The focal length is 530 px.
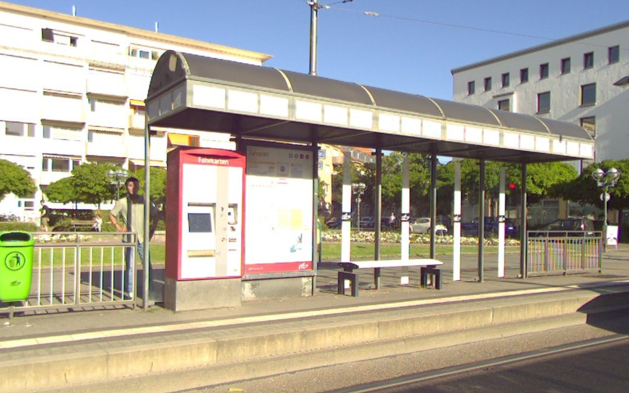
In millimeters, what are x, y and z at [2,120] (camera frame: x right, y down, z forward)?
(-29544, -6919, 47505)

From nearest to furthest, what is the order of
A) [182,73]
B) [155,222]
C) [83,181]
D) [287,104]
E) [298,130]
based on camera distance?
[182,73]
[287,104]
[155,222]
[298,130]
[83,181]

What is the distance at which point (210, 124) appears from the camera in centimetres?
704

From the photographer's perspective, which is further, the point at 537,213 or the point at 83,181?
the point at 537,213

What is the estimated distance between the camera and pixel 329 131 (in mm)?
8279

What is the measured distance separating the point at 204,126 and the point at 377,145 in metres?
3.09

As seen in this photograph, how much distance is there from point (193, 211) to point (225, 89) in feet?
5.07

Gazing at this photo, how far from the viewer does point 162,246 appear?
6.41 metres

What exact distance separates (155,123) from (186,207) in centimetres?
113

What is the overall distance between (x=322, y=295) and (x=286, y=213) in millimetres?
1251

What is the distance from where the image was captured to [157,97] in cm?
609

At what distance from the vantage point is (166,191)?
648 cm

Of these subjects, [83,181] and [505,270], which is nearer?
[505,270]

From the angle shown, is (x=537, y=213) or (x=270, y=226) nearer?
(x=270, y=226)

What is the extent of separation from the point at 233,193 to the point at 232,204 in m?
0.17

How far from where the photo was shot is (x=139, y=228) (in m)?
6.67

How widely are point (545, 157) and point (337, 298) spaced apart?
5.75 m

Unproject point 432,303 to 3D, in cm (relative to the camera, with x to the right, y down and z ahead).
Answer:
(151, 132, 691)

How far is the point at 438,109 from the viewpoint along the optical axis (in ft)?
25.8

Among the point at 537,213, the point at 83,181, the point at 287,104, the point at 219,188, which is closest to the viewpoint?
the point at 287,104

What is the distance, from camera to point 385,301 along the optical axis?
274 inches

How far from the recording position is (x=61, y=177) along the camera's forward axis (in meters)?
38.5

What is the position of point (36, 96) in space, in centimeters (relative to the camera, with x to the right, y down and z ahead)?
(-2459, -851, 4455)
